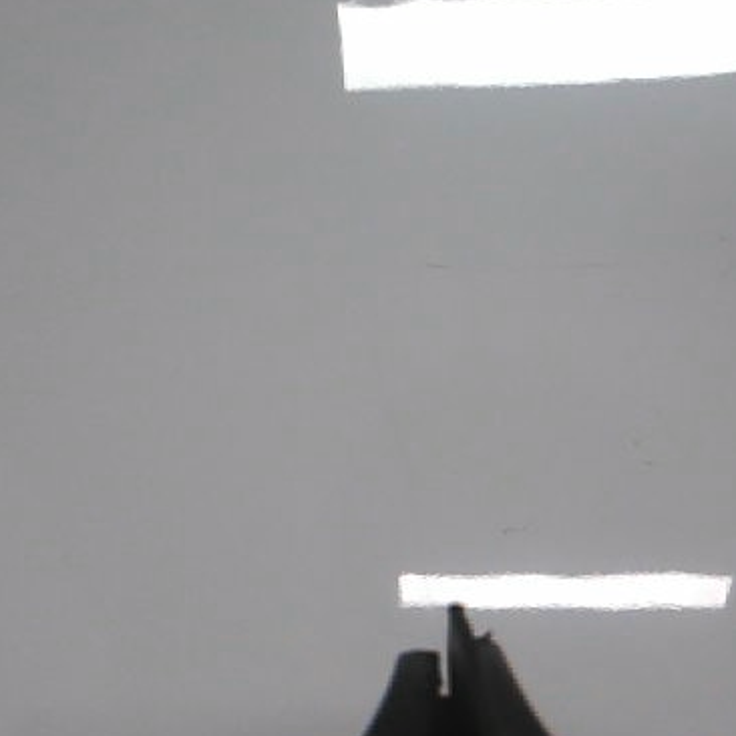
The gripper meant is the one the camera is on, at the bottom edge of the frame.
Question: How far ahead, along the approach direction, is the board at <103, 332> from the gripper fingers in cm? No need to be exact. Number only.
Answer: 26

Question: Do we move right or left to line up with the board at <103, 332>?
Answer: left

